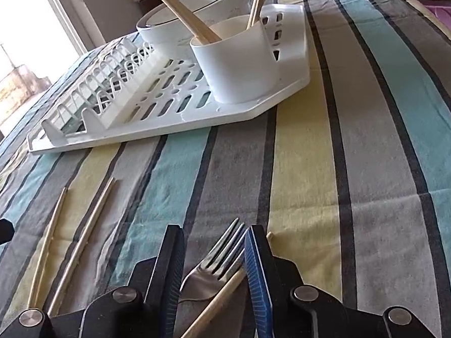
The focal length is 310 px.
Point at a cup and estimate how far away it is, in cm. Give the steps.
Location: (240, 68)
Opposite edges: (203, 73), (270, 48)
Apparent size = sqrt((270 - 203)^2 + (73 - 48)^2) = 72 px
Actual size ≈ 6.2 cm
Depth = focal length * actual size / apparent size = 310 * 6.2 / 72 = 26.7 cm
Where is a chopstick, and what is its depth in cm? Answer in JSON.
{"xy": [193, 22], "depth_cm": 27.6}
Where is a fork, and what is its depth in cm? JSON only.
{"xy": [218, 275], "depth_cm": 17.1}
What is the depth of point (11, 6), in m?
2.29
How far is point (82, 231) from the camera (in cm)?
24.0
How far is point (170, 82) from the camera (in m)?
0.38
